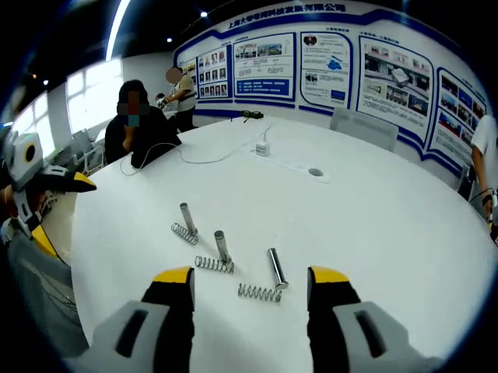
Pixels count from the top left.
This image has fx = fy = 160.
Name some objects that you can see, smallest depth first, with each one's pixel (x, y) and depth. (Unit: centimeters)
metal pin: [281, 283], 16.7 cm
metal spring: [252, 291], 17.2 cm
metal pin: [219, 237], 17.3 cm
metal spring: [205, 263], 20.1 cm
metal pin: [187, 215], 22.2 cm
metal spring: [180, 230], 24.8 cm
white charger: [262, 149], 46.3 cm
black laptop: [155, 136], 49.9 cm
gray chair: [382, 134], 65.0 cm
blue white poster: [264, 66], 191.5 cm
blue white poster: [212, 81], 270.3 cm

